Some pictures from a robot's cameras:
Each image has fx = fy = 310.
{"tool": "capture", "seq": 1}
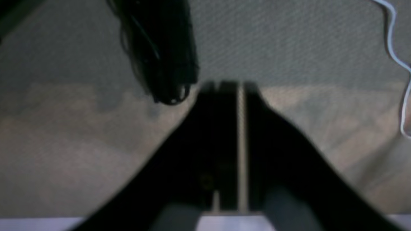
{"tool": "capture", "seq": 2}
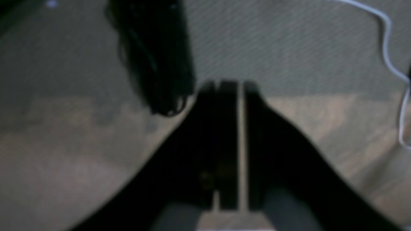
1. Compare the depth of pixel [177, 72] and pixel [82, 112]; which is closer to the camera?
Pixel [177, 72]
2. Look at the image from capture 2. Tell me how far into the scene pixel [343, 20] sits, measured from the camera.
0.529 m
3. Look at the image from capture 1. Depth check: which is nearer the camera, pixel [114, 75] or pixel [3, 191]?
Pixel [114, 75]
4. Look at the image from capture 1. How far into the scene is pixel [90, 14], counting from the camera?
0.547 m
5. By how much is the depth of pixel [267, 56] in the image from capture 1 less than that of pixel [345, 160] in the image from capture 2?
0.149 m
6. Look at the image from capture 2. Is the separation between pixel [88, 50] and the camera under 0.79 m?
Yes
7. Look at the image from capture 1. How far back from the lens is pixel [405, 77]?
0.605 m
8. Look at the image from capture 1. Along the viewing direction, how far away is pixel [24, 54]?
0.601 m
